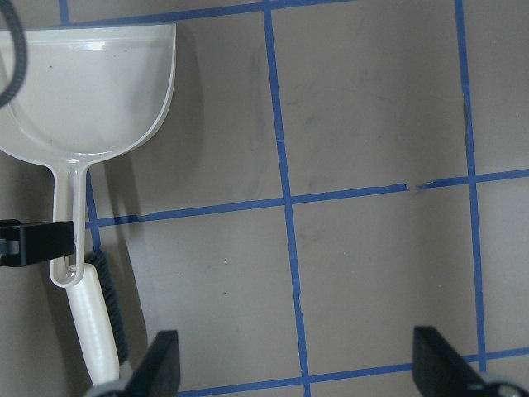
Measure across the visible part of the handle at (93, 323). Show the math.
Physical size ≈ 3.7 cm
Edges: (75, 328), (108, 320)
Size in pixels = √((108 − 75)² + (328 − 320)²) = 34 px
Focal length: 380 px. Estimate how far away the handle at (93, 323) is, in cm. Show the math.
Distance = focal length × physical size / size in pixels = 380 × 3.7 / 34 = 41.4 cm
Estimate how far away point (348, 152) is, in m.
0.48
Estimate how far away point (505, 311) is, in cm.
50.6
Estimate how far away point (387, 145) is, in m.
0.48
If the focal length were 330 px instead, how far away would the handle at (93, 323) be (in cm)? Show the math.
Distance = focal length × physical size / size in pixels = 330 × 3.7 / 34 = 35.9 cm
